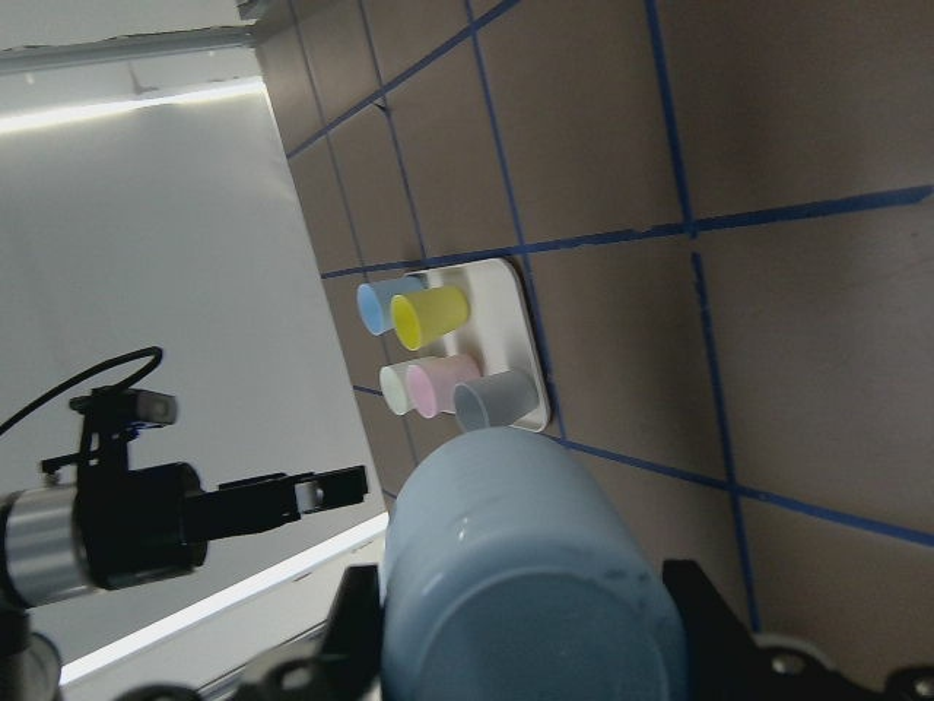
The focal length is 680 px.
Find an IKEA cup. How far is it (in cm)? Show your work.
Pixel: (429, 313)
Endpoints: (395, 328), (463, 294)
Apparent size = √((463 − 395)² + (328 − 294)²) = 76 px
Actual size ≈ 10.1 cm
Depth = focal length × actual size / apparent size = 680 × 10.1 / 76 = 90.4 cm
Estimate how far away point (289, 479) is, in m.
0.37
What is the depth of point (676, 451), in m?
0.66
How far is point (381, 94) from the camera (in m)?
0.93
